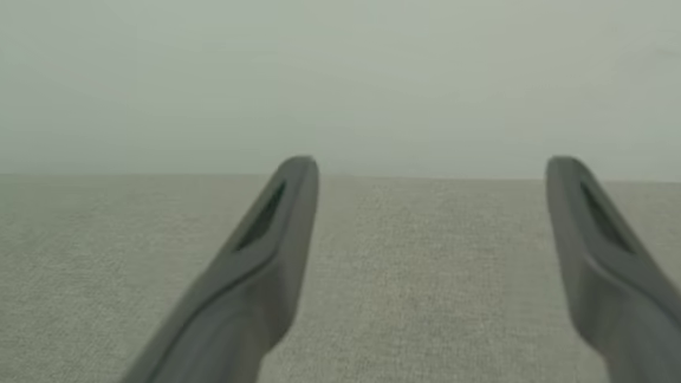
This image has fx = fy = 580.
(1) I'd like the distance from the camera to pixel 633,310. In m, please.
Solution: The camera is 0.073 m from pixel 633,310.
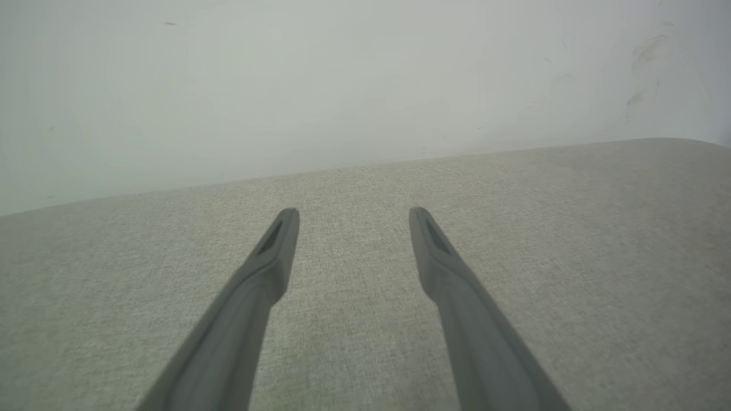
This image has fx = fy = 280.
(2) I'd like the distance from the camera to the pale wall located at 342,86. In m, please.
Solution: The camera is 0.444 m from the pale wall located at 342,86.
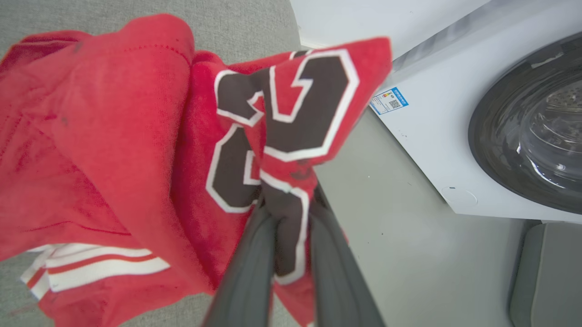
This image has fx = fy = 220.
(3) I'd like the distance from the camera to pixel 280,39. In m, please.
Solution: The camera is 0.235 m from pixel 280,39.
